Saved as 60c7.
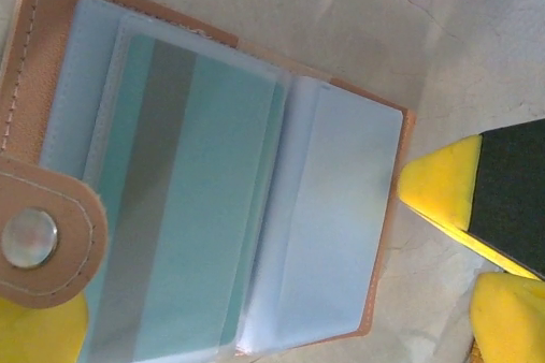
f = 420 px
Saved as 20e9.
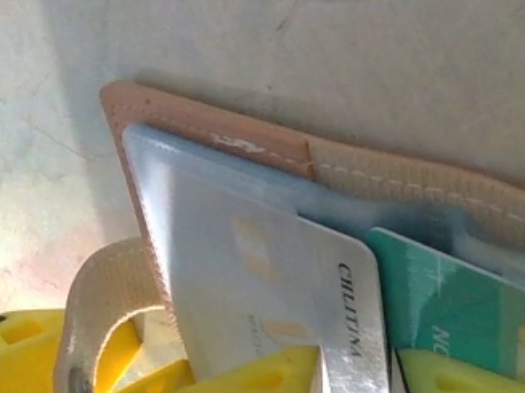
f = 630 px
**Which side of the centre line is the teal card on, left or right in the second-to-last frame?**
left

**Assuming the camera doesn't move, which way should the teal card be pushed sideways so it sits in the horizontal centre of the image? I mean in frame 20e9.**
left

